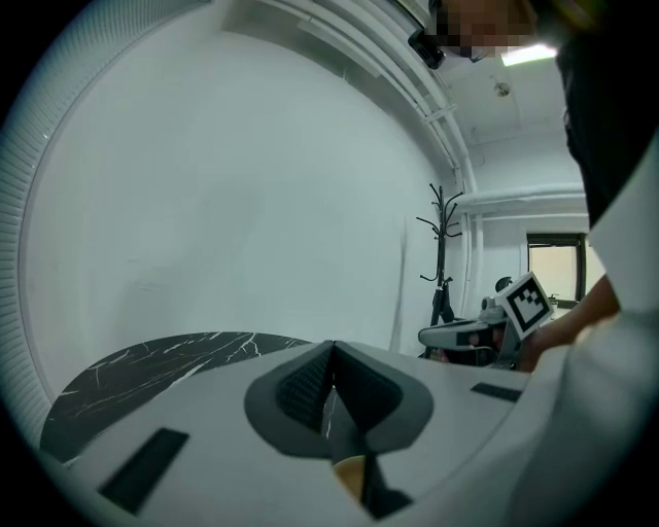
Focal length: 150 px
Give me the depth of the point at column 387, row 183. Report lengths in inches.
The camera is 43.3 inches from the point at column 387, row 183.
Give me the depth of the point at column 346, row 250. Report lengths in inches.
The camera is 34.8 inches from the point at column 346, row 250.
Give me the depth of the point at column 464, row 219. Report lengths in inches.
The camera is 61.5 inches from the point at column 464, row 219.
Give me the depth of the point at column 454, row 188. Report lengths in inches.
The camera is 66.2 inches from the point at column 454, row 188.
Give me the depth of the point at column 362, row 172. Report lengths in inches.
The camera is 37.6 inches from the point at column 362, row 172.
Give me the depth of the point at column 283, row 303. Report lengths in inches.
The camera is 27.1 inches from the point at column 283, row 303.
